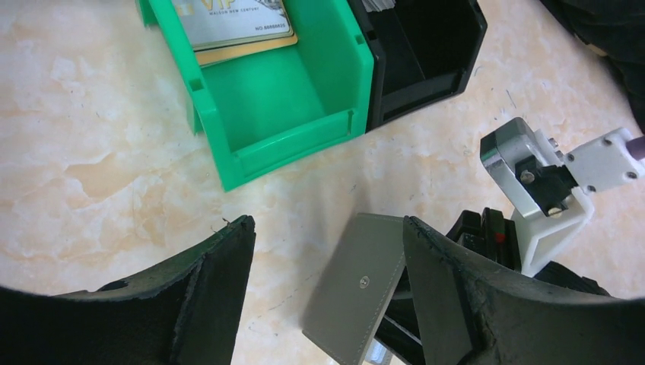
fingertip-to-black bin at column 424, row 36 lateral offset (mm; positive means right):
93
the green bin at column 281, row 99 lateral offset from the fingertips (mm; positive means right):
-40
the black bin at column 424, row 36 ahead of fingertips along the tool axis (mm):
232
